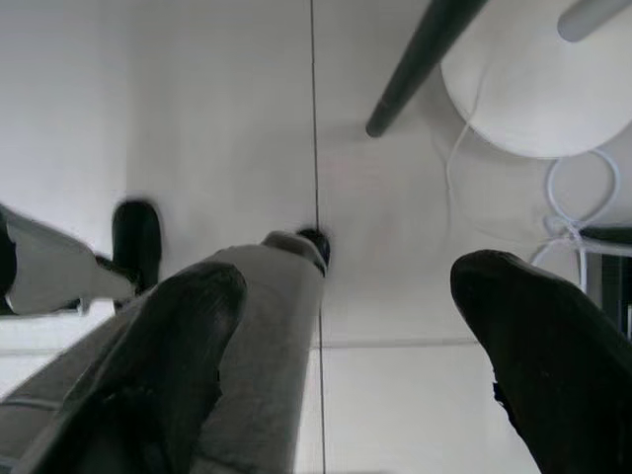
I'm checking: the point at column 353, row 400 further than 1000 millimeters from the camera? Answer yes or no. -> No
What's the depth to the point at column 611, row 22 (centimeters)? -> Somewhere near 51.8 centimeters.
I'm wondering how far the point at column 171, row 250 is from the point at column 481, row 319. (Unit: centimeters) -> Just about 56.0 centimeters.
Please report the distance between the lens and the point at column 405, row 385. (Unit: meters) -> Close to 0.622 meters.
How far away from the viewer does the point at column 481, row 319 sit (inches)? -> Roughly 3.7 inches from the viewpoint.
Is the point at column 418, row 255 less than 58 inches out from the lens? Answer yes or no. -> Yes
